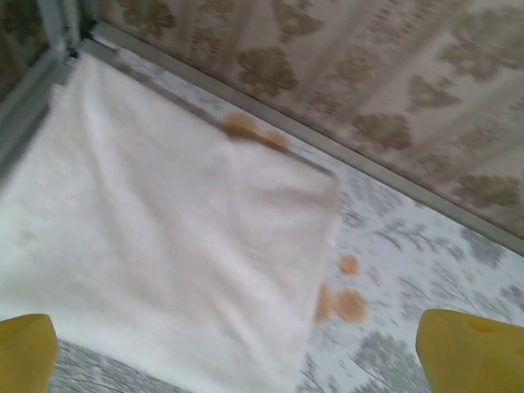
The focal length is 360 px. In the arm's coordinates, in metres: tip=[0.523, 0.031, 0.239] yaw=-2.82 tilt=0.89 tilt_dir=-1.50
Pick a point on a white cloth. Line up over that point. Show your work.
White cloth: pixel (166, 239)
Where the gripper would land: (161, 342)
Offset right in the picture: about -0.001 m
Offset up in the picture: about 0.077 m
Picture right, in the arm's axes = (cos(yaw), sin(yaw)) = (cos(-2.82), sin(-2.82)) = (-0.949, -0.316)
Picture up, in the arm's axes = (-sin(yaw), cos(yaw)) = (0.316, -0.949)
Move = offset right * picture right + offset up * picture up = -0.001 * (-0.949, -0.316) + 0.077 * (0.316, -0.949) = (0.025, -0.073) m
New position = tip + move = (0.523, 0.031) + (0.025, -0.073) = (0.548, -0.042) m
Length of the move = sqrt(0.025^2 + (-0.073)^2) = 0.077 m
Lined up before the move (within 0.02 m)? 0.077 >= 0.02, so no
